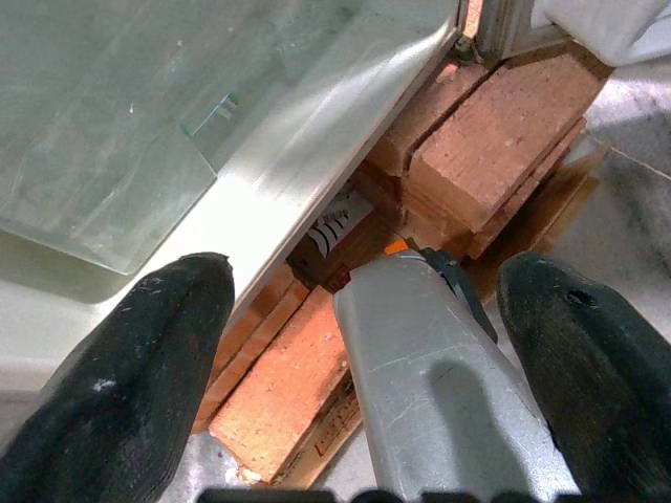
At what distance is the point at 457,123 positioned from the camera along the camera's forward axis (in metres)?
0.429

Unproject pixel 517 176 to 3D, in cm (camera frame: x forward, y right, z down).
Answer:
(40.5, 16.6, -6.8)

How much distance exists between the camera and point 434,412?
0.157 metres

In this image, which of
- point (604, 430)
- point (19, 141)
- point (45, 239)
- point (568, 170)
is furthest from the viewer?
point (568, 170)

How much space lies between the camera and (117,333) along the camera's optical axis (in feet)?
0.211

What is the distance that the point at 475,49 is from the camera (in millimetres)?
420

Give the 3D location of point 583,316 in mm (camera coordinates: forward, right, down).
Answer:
(71, 40, 12)

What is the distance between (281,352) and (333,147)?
253 mm

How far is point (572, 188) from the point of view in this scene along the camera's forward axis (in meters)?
0.531

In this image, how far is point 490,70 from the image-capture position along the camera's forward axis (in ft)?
1.437

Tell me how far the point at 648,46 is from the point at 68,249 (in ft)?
1.430

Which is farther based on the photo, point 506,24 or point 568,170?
point 568,170

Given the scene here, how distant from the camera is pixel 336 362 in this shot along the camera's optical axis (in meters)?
0.486

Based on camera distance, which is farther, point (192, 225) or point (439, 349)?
point (192, 225)

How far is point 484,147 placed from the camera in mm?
420

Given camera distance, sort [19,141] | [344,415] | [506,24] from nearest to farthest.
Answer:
1. [19,141]
2. [506,24]
3. [344,415]

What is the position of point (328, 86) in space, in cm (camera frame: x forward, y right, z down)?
(39.0, -1.3, -14.9)

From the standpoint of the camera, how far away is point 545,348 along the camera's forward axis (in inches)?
3.26

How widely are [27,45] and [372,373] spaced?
0.745 ft

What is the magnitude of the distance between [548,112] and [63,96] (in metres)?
0.411

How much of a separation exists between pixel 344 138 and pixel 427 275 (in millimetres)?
181

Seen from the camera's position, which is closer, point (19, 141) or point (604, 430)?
point (604, 430)

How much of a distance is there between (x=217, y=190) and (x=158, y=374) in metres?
0.317
